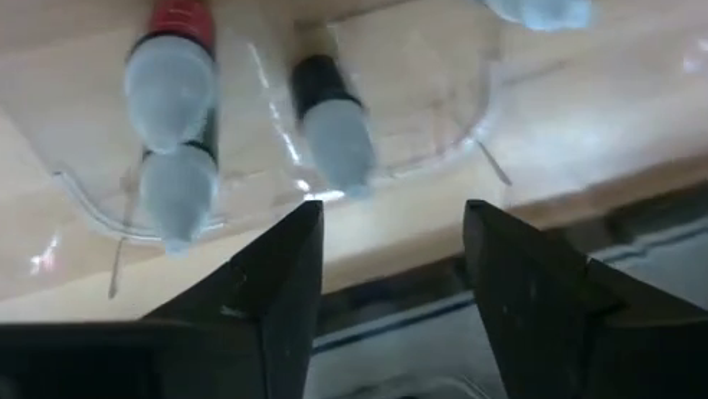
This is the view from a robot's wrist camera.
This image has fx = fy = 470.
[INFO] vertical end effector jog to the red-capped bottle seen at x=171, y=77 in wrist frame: Up 3.5 cm.
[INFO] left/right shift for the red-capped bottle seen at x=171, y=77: Left 4.9 cm.
